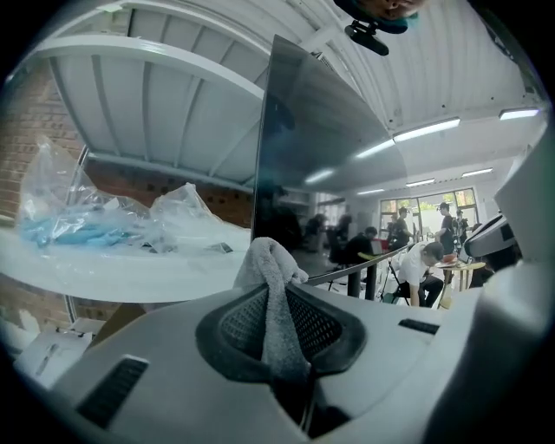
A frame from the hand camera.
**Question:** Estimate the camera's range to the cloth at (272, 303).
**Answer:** 9.5 centimetres

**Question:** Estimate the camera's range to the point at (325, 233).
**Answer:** 21.0 centimetres

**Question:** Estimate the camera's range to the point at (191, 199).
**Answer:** 25.8 centimetres

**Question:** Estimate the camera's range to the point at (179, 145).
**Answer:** 42.4 centimetres

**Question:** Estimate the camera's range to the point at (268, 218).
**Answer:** 15.6 centimetres

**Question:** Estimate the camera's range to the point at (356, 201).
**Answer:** 27.1 centimetres

